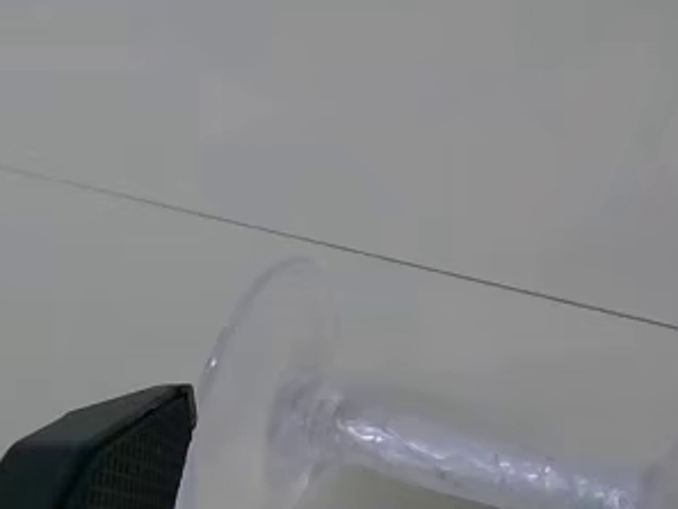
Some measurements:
**Between point [453, 446] and point [179, 281], how far is it (centimeters)?**
It comes to 11 cm.

**how about point [453, 446], is it farther than 42 cm from the camera
Write 1 for yes and 0 for no.**
0

**Looking at this photo, is point [179, 281] farther from the camera than point [667, 393]? Write 1 for yes and 0 for no.**
1

**How far apart are point [364, 172] and point [574, 332] in real space, point to point (centimeters)?**
The distance is about 10 cm.

